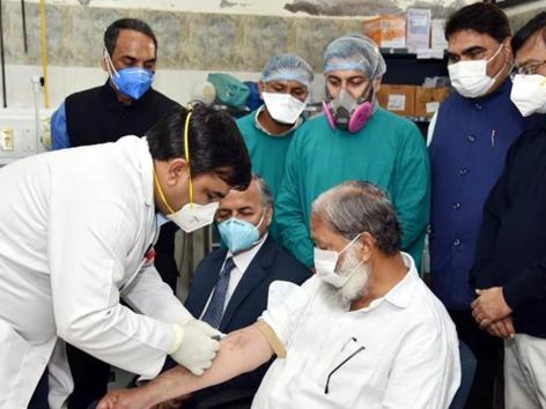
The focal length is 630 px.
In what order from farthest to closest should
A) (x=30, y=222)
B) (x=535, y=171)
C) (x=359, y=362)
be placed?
(x=535, y=171), (x=359, y=362), (x=30, y=222)

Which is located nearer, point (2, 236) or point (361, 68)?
point (2, 236)

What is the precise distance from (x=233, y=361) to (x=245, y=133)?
114 centimetres

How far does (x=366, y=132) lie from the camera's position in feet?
7.60

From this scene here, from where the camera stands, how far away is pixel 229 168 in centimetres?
139

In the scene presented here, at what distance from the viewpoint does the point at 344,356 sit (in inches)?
64.2

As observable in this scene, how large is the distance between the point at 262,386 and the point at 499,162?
3.66 ft

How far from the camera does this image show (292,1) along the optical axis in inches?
170

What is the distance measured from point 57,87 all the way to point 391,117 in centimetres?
246

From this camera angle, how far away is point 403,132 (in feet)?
7.47

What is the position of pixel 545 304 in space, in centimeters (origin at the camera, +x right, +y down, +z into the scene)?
(77, 28, 182)

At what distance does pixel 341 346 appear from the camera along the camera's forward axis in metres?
1.66

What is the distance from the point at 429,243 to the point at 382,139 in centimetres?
45

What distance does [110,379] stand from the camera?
10.4 ft

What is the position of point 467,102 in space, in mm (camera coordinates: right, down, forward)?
(699, -367, 2298)

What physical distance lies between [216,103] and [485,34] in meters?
2.07

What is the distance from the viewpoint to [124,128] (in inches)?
101

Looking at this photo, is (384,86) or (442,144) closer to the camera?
(442,144)

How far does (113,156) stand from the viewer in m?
1.39

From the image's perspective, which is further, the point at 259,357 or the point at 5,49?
the point at 5,49

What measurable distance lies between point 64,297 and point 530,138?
147 cm

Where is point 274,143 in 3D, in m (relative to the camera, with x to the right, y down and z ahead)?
(0.01, -0.25, 2.59)

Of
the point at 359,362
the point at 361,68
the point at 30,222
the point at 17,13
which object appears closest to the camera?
the point at 30,222
